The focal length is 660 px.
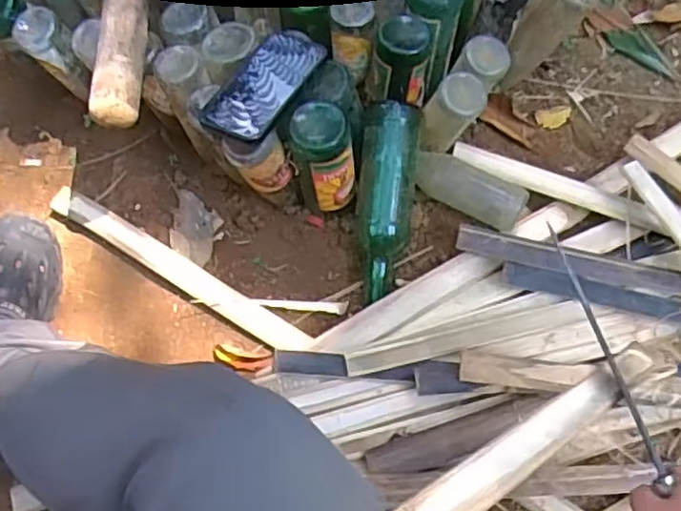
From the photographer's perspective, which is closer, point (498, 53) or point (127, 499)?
point (127, 499)

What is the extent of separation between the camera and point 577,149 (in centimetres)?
96.7

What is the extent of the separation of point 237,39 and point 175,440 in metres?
0.514

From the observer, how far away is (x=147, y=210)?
90.0cm

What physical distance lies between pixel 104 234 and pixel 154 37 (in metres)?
0.259

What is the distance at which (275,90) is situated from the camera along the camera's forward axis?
2.453 feet

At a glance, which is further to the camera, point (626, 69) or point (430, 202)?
point (626, 69)

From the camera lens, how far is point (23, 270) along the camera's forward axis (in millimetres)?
788

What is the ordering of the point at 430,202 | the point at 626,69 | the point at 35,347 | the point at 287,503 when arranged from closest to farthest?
the point at 287,503
the point at 35,347
the point at 430,202
the point at 626,69

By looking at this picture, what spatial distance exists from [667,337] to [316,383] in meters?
0.444

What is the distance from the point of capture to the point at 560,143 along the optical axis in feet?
3.165

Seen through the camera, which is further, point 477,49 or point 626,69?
point 626,69

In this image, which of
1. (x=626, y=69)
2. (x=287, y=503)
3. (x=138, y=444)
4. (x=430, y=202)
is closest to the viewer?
(x=287, y=503)

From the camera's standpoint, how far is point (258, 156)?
2.404ft

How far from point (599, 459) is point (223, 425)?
0.535 m

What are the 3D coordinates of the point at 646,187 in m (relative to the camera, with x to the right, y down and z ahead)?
(0.389, -0.087, 0.846)

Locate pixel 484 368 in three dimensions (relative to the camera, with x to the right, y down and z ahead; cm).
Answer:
(16.4, 12.9, 75.6)

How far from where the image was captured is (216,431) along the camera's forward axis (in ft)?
1.470

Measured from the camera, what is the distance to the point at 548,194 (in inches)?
34.62

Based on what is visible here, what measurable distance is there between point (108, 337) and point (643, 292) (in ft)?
2.218

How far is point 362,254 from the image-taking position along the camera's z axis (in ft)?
2.800

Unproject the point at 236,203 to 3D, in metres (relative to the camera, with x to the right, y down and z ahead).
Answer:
(-0.141, -0.070, 0.895)

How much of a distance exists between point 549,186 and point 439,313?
0.780 feet
